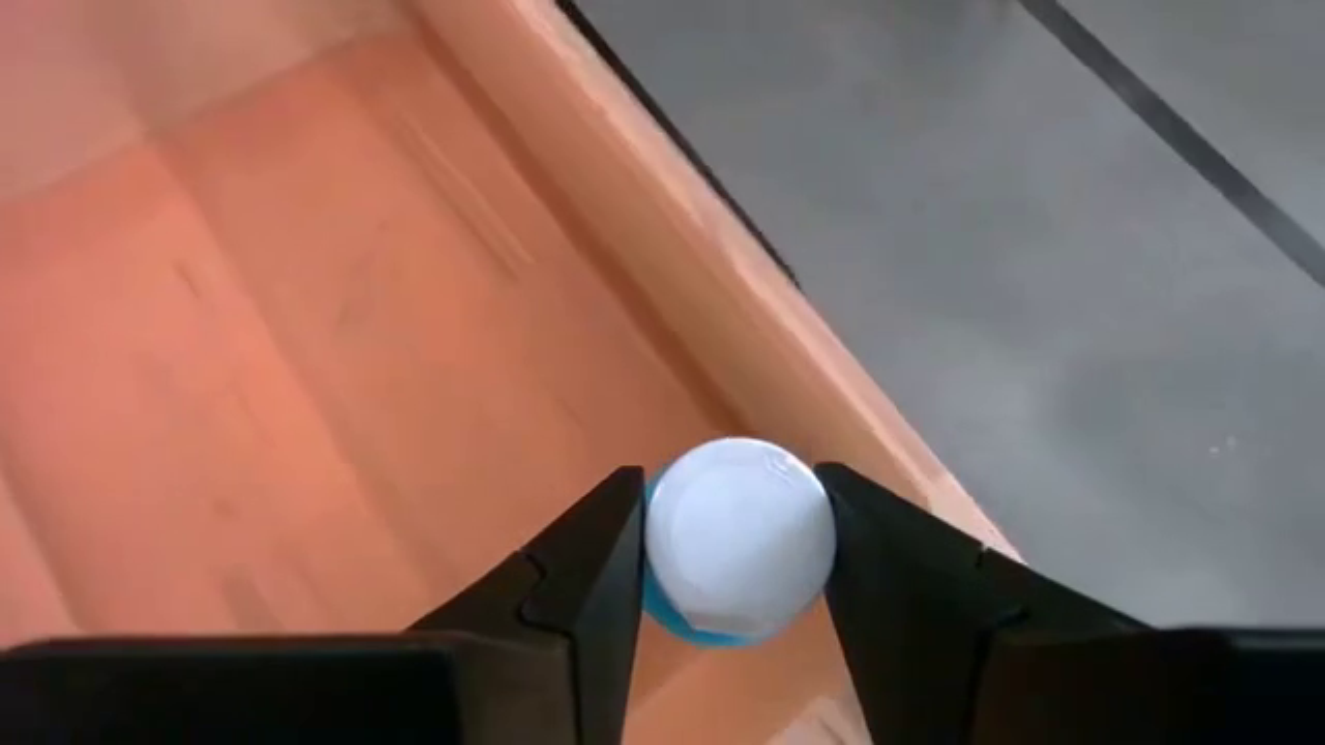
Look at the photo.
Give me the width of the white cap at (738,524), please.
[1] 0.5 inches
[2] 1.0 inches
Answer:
2
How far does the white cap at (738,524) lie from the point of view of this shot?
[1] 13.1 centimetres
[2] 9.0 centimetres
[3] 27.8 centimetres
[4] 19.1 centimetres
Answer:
2
